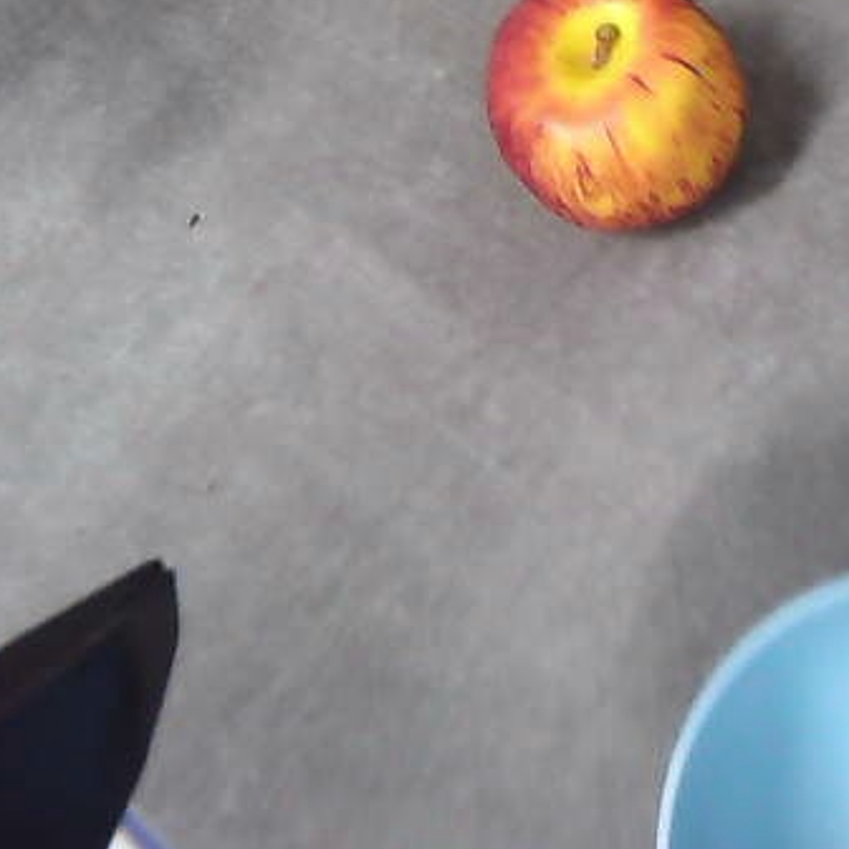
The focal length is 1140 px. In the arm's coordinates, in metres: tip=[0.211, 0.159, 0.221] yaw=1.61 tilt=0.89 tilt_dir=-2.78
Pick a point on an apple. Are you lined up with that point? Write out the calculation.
Apple: pixel (617, 94)
Where the gripper would land if lowered vertically: (784, 751)
Offset right in the image ≈ -0.025 m
Offset up in the image ≈ 0.164 m
Image right, in the arm's axes = (cos(yaw), sin(yaw)) = (cos(1.61), sin(1.61)) = (-0.039, 0.999)
Image up, in the arm's axes = (-sin(yaw), cos(yaw)) = (-0.999, -0.039)
Move = offset right × image right + offset up × image up = -0.025 × (-0.039, 0.999) + 0.164 × (-0.999, -0.039) = (-0.163, -0.031) m
New position = tip + move = (0.211, 0.159) + (-0.163, -0.031) = (0.048, 0.128) m
Distance to move = √((-0.163)² + (-0.031)²) = 0.166 m
Lined up (within 0.02 m)? 0.166 ≥ 0.02, so no
